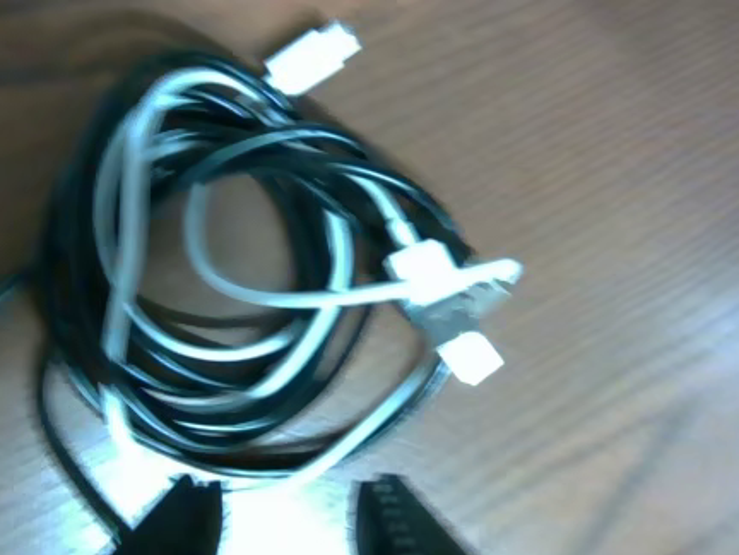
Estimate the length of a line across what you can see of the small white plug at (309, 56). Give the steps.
Actual span: about 1.2 cm
Edges: (298, 40), (324, 78)
Apparent span = sqrt((324 - 298)^2 + (78 - 40)^2) = 46 px
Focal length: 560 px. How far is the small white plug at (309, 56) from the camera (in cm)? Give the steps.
Depth = focal length * actual span / apparent span = 560 * 1.2 / 46 = 14.6 cm
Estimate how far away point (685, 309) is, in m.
0.220
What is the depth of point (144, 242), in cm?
15.2
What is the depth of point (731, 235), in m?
0.225
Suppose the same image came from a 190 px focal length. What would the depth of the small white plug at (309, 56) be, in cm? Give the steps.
Depth = focal length * actual span / apparent span = 190 * 1.2 / 46 = 5.0 cm
